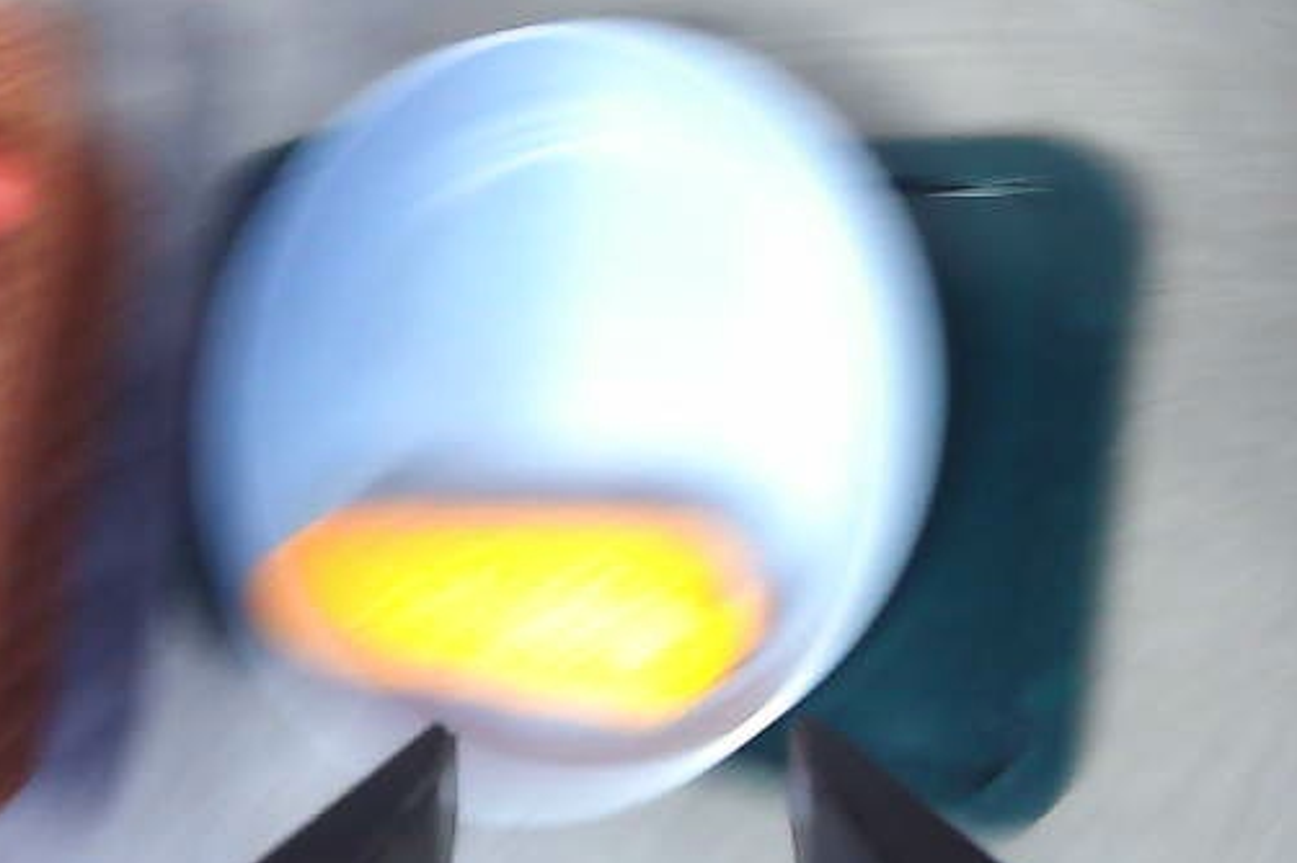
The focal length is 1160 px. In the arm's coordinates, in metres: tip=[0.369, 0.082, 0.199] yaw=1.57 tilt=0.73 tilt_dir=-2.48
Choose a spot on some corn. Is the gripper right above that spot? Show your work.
Corn: at (510, 608)
Spot straight below the gripper: (969, 727)
Error right in the picture ≈ -0.092 m
Error up in the picture ≈ 0.026 m
Picture right, in the arm's axes = (cos(yaw), sin(yaw)) = (cos(1.57), sin(1.57)) = (0.001, 1.000)
Picture up, in the arm's axes = (-sin(yaw), cos(yaw)) = (-1.000, 0.001)
Move = error right × picture right + error up × picture up = -0.092 × (0.001, 1.000) + 0.026 × (-1.000, 0.001) = (-0.026, -0.092) m
Goal = tip + move = (0.369, 0.082) + (-0.026, -0.092) = (0.343, -0.010) m
Length of the move = √((-0.026)² + (-0.092)²) = 0.096 m
Lined up (within 0.02 m)? 0.096 ≥ 0.02, so no
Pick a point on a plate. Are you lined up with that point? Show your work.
Plate: at (577, 251)
Spot straight below the gripper: (969, 727)
Error right in the picture ≈ -0.094 m
Error up in the picture ≈ 0.124 m
Picture right, in the arm's axes = (cos(yaw), sin(yaw)) = (cos(1.57), sin(1.57)) = (0.001, 1.000)
Picture up, in the arm's axes = (-sin(yaw), cos(yaw)) = (-1.000, 0.001)
Move = error right × picture right + error up × picture up = -0.094 × (0.001, 1.000) + 0.124 × (-1.000, 0.001) = (-0.124, -0.094) m
Goal = tip + move = (0.369, 0.082) + (-0.124, -0.094) = (0.245, -0.012) m
Length of the move = √((-0.124)² + (-0.094)²) = 0.156 m
Lined up (within 0.02 m)? 0.156 ≥ 0.02, so no
